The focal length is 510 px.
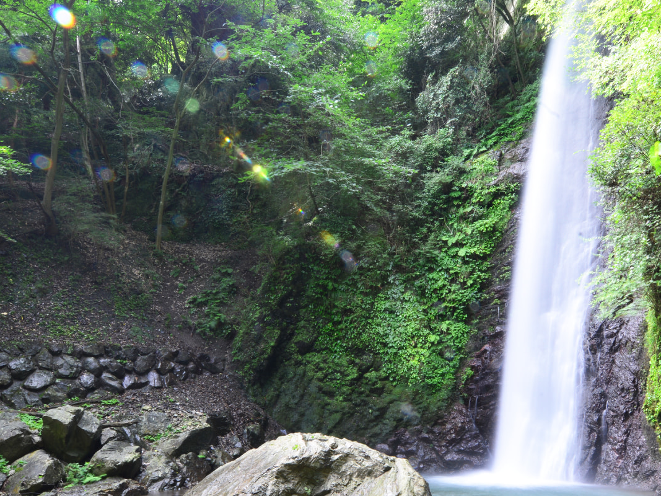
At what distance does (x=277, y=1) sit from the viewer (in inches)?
597

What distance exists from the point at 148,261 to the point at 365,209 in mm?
5702

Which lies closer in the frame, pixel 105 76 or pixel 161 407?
pixel 161 407

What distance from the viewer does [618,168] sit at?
6238mm

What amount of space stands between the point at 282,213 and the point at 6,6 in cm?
740

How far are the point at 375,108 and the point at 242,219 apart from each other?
4.96m

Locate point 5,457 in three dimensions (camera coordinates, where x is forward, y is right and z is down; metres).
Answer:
(7.32, -4.07, 2.69)

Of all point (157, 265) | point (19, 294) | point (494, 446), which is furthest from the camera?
point (157, 265)

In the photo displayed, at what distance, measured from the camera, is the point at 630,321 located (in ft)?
23.1

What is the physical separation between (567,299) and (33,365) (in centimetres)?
931

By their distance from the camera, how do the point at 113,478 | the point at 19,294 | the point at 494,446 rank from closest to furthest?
the point at 113,478 → the point at 494,446 → the point at 19,294

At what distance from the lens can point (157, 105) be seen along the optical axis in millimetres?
16075

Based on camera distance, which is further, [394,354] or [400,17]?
[400,17]

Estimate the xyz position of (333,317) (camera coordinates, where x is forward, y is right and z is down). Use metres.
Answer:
(11.23, 0.14, 1.51)

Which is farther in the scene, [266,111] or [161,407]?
[266,111]

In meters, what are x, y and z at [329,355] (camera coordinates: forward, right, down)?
(10.76, 0.06, 2.23)

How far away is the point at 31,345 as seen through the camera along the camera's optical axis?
32.8 ft

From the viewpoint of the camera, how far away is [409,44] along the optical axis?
49.1 feet

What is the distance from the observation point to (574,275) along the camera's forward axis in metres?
8.75

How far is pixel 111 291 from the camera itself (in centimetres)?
1251

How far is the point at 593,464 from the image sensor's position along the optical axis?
6987 mm

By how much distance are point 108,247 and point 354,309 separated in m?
6.49

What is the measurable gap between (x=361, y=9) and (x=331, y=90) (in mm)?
7214
